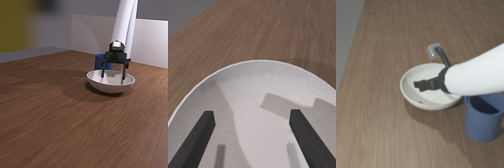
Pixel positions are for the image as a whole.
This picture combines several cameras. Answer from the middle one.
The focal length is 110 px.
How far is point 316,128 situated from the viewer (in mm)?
138

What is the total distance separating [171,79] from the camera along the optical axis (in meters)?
0.212

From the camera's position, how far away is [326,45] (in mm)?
252

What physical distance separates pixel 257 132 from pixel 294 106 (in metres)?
0.067

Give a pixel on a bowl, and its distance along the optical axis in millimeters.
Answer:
[255, 115], 164 millimeters

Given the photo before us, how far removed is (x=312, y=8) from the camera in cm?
35.9

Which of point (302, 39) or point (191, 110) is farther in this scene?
point (302, 39)

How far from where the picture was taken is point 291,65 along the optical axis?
14.8cm

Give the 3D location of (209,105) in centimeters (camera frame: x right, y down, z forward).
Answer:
(-6.0, 3.0, 15.1)

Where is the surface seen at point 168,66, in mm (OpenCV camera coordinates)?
(-182, -38, 233)

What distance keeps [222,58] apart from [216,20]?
177 millimetres

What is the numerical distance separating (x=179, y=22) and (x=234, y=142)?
2.782 metres

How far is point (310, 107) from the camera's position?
148 mm

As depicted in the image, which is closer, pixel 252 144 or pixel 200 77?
pixel 252 144

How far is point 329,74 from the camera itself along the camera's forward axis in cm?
20.7

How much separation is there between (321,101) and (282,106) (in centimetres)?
5.3

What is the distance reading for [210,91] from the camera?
0.150 metres

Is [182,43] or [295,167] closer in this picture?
[295,167]
